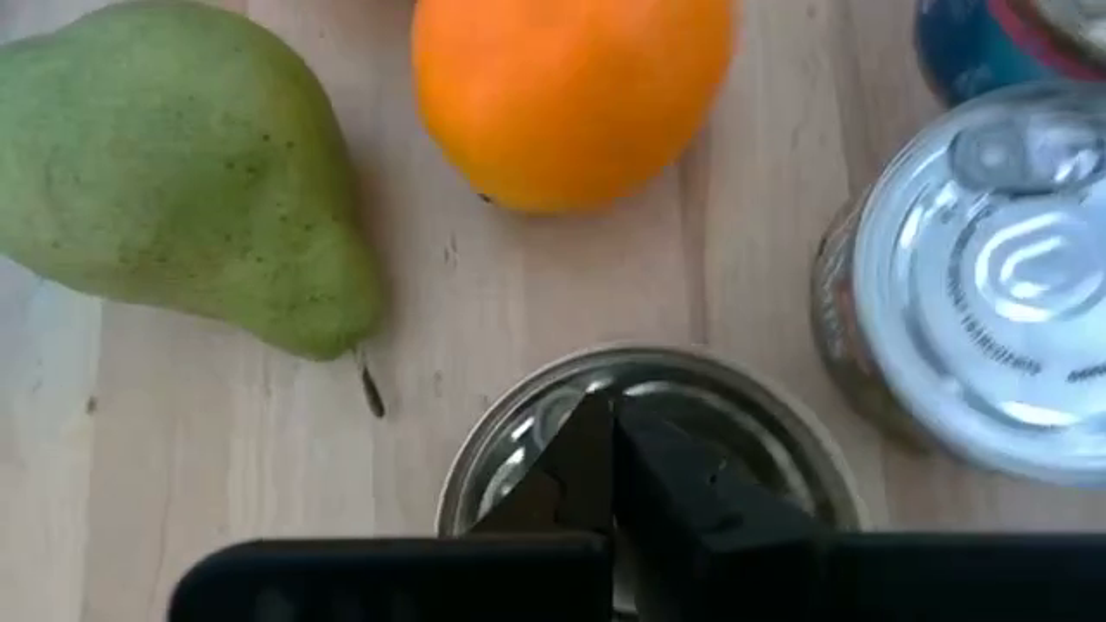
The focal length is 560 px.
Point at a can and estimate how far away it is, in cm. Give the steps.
Location: (958, 296)
Opposite edges: (959, 107), (959, 453)
Size in the image = 453 - 107 = 346 px
Actual size: about 7.6 cm
Distance = focal length * actual size / size in the image = 560 * 7.6 / 346 = 12.3 cm
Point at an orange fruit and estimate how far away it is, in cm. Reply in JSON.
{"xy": [565, 85], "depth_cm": 10.7}
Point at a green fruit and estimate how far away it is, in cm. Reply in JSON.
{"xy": [178, 184], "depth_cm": 11.4}
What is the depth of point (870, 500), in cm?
14.3
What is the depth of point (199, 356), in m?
0.170
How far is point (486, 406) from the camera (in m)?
0.158
